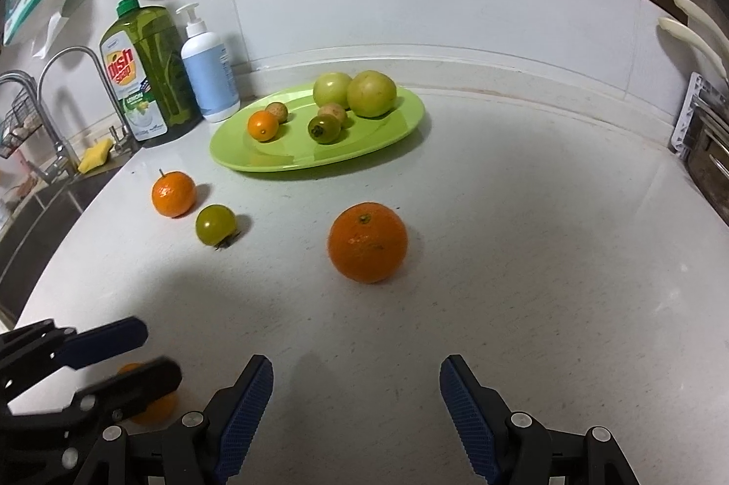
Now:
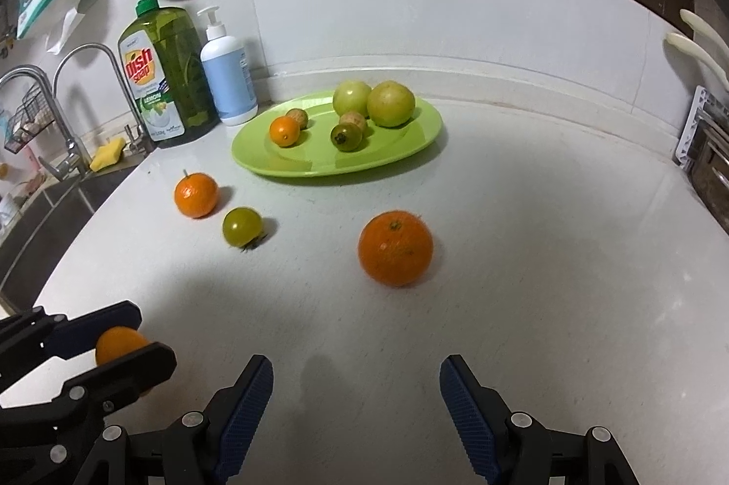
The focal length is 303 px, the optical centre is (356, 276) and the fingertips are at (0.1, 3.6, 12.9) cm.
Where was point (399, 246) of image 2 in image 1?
[368, 241]
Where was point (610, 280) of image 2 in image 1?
[602, 273]
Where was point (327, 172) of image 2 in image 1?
[304, 165]
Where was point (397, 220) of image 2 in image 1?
[366, 213]
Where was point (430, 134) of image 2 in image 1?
[412, 123]
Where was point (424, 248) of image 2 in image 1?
[395, 242]
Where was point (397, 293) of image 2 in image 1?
[370, 289]
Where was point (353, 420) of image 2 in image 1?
[346, 418]
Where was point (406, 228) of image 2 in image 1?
[376, 221]
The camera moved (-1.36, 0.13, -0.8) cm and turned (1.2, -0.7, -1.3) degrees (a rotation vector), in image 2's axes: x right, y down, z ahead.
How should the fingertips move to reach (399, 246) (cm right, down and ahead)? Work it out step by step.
Same point in image 1: (368, 241)
Lens distortion: small
With the camera's turn undone = (368, 241) rotated by (-1.2, 0.7, 1.3) degrees = (372, 248)
Disparity in x = 372 − 399 = -27 px
Pixels from centre = 372 − 356 = 16 px
Depth = (focal length × move right − pixels from centre × move ahead) / disparity = (303 × (-1.36) − 16 × (-0.8)) / (-27) = (-412.08 − (-12.8)) / (-27) = -399.28 / (-27) = 14.8 cm
Right of the camera = (x − centre x) × depth / focal length = (399 − 356) × 14.8 / 303 = 2.1 cm
Down from the camera = (y − centre y) × depth / focal length = (246 − 276) × 14.8 / 303 = -1.5 cm
From the fingertips = (right, down, depth) − fingertips = (2.1, -1.5, 14.8) − (0.1, 3.6, 12.9) = (2.0, -5.1, 1.9) cm
Between the fingers? no
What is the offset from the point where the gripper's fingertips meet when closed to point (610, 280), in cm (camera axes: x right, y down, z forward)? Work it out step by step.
Same point in image 1: (602, 273)
Lens distortion: too large to triangulate
Estimated depth ≈ 16.0 cm
Right of the camera ≈ 18.2 cm
Down from the camera ≈ 0.3 cm
From the fingertips = (right, down, depth) − fingertips = (18.2, 0.3, 16.0) − (0.1, 3.6, 12.9) = (18.1, -3.3, 3.1) cm
Between the fingers? no
